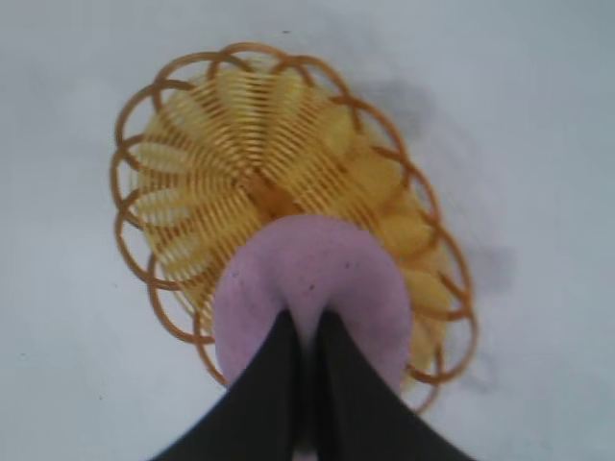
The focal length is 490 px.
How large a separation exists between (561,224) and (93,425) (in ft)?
0.93

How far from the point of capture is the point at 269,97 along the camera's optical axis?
0.23 meters

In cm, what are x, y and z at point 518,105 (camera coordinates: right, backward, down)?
(11.0, -26.2, -6.1)

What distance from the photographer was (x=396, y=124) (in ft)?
0.85

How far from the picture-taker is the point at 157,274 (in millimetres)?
238

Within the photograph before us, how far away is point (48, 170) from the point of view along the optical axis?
26.8 centimetres

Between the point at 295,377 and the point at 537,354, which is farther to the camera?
the point at 537,354

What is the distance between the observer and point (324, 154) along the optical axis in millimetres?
242

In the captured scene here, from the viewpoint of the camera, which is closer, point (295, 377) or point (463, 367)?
point (295, 377)

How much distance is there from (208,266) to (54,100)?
0.400 feet

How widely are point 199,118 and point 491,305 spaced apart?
18.3cm

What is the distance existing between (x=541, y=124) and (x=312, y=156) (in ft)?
0.41

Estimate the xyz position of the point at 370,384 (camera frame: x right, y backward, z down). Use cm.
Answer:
(1.1, -8.7, 2.9)

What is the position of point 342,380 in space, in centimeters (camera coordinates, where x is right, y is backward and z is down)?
(0.6, -8.8, 2.9)

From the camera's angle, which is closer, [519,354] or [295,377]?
[295,377]

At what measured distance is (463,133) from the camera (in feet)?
0.86

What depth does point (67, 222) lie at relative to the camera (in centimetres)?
27.0

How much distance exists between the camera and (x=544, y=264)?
10.60 inches

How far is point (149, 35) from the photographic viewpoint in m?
0.26

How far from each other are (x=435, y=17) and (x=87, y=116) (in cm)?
19.0

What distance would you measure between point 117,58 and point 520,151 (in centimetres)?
21.8
